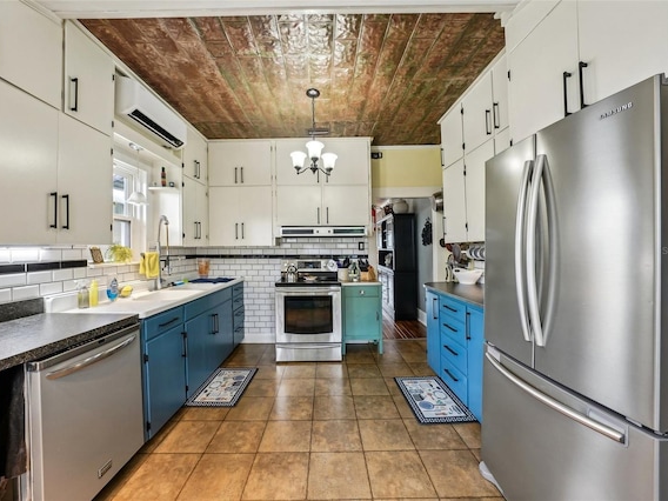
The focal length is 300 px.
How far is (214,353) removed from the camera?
9.96 ft

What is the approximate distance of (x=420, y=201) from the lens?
18.1ft

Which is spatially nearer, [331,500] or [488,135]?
[331,500]

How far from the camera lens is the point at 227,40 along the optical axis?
2.05m

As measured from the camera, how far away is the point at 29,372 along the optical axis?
1172 mm

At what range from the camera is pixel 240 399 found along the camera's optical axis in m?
2.58

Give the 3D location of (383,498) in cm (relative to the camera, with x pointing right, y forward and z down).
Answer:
(26, 157, 129)

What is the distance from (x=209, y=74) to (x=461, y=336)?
2914mm

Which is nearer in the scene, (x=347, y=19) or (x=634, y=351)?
(x=634, y=351)

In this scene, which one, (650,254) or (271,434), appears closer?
(650,254)

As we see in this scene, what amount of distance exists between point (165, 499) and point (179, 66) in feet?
9.37

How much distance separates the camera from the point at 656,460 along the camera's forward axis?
2.83 ft

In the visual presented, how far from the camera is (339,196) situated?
12.9 feet

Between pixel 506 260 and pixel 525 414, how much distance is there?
2.23 ft

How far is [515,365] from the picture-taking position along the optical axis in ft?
4.64

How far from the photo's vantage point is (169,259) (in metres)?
3.33

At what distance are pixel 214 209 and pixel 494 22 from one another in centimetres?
339

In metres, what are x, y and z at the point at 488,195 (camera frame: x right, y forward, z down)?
(0.84, 1.66, -0.30)

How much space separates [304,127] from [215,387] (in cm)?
295

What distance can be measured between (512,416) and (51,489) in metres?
2.02

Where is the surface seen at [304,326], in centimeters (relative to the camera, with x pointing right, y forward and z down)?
(-35, 347, 87)

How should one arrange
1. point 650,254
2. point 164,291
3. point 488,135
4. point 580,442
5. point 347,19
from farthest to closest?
point 164,291, point 488,135, point 347,19, point 580,442, point 650,254

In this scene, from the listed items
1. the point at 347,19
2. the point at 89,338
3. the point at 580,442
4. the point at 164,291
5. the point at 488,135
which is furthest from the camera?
the point at 164,291
